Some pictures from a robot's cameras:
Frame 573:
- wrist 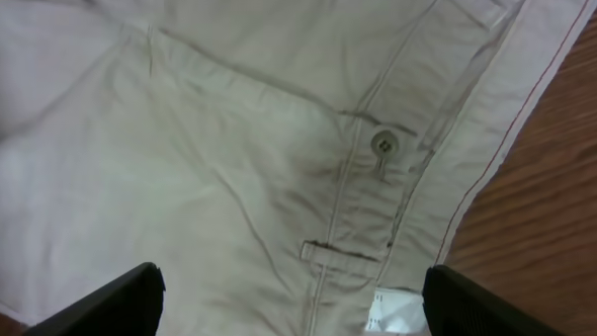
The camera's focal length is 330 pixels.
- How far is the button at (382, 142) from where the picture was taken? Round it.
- 23 cm
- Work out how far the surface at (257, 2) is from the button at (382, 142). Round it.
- 13 cm
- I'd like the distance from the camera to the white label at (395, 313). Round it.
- 25 cm
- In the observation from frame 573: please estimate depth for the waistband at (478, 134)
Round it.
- 22 cm
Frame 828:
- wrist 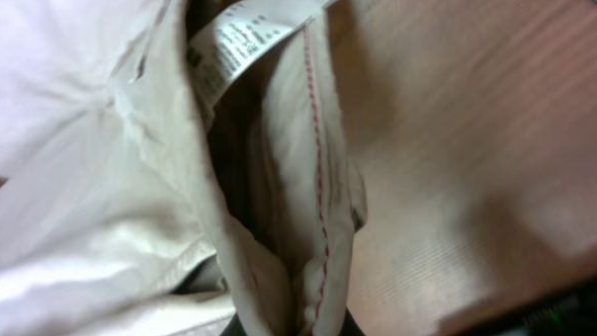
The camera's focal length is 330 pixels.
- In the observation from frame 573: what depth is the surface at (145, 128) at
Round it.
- 25 cm
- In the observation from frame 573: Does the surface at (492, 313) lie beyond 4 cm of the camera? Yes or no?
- Yes
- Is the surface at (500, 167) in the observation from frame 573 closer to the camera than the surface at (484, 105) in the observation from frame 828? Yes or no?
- Yes
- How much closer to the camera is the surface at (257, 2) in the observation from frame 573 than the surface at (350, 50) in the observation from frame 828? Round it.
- 7 cm
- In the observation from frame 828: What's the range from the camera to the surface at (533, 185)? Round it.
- 28 cm
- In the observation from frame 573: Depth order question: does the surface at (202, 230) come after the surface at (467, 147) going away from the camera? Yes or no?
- Yes
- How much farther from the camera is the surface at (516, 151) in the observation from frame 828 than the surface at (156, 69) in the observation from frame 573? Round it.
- 4 cm
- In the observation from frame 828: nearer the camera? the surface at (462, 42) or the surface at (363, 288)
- The surface at (462, 42)
